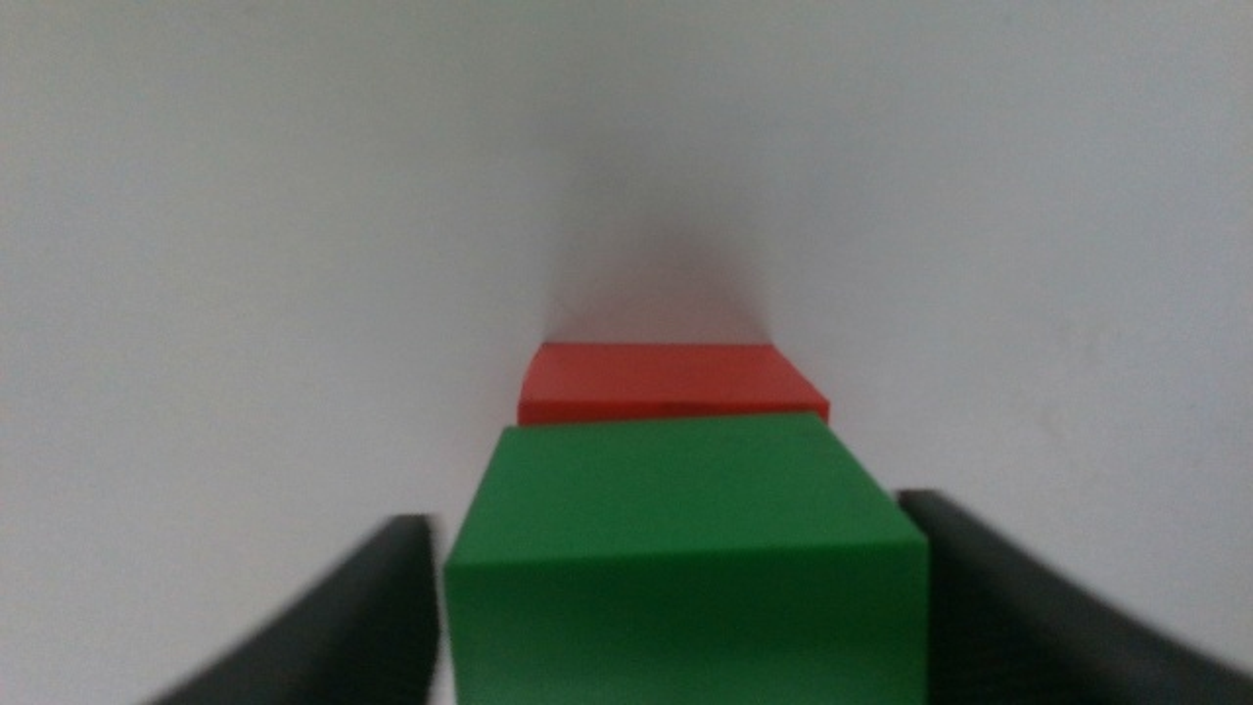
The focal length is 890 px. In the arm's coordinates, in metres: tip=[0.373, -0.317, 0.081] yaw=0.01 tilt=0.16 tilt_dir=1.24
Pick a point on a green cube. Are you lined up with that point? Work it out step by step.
Green cube: at (684, 559)
Where the gripper would land: (655, 584)
Gap right in the picture ≈ 0.001 m
Gap up in the picture ≈ 0.013 m
Picture right, in the arm's axes = (cos(yaw), sin(yaw)) = (cos(0.01), sin(0.01)) = (1.000, 0.010)
Picture up, in the arm's axes = (-sin(yaw), cos(yaw)) = (-0.010, 1.000)
Move = gap right * picture right + gap up * picture up = 0.001 * (1.000, 0.010) + 0.013 * (-0.010, 1.000) = (0.001, 0.013) m
New position = tip + move = (0.373, -0.317) + (0.001, 0.013) = (0.374, -0.304) m
Length of the move = sqrt(0.001^2 + 0.013^2) = 0.013 m
Lined up (within 0.02 m)? 0.013 < 0.02, so yes
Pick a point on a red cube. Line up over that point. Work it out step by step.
Red cube: at (672, 382)
Where the gripper would land: (655, 584)
Gap right in the picture ≈ 0.006 m
Gap up in the picture ≈ 0.017 m
Picture right, in the arm's axes = (cos(yaw), sin(yaw)) = (cos(0.01), sin(0.01)) = (1.000, 0.010)
Picture up, in the arm's axes = (-sin(yaw), cos(yaw)) = (-0.010, 1.000)
Move = gap right * picture right + gap up * picture up = 0.006 * (1.000, 0.010) + 0.017 * (-0.010, 1.000) = (0.006, 0.017) m
New position = tip + move = (0.373, -0.317) + (0.006, 0.017) = (0.379, -0.300) m
Length of the move = sqrt(0.006^2 + 0.017^2) = 0.018 m
Lined up already (within 0.02 m)? 0.018 < 0.02, so yes
